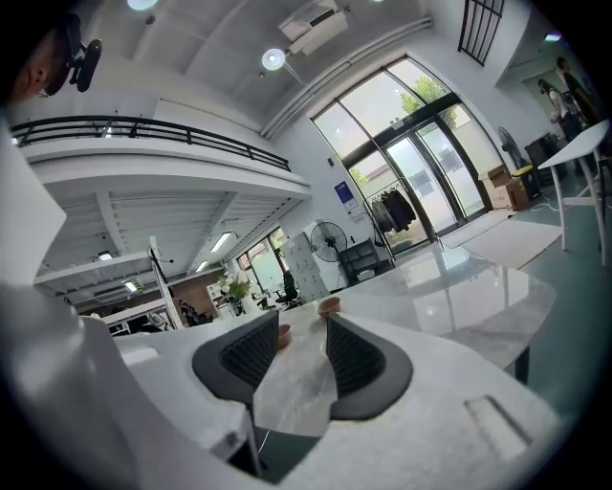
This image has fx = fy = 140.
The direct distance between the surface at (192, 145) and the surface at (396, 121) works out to 4.07 meters.
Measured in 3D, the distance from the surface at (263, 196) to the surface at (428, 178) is 3.78 meters.
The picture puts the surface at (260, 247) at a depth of 5.48 meters.
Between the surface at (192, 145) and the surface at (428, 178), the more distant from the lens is the surface at (428, 178).
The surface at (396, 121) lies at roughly 2.44 meters from the camera.
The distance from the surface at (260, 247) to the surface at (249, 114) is 4.52 meters.
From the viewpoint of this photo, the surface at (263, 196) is 3.24 meters away.
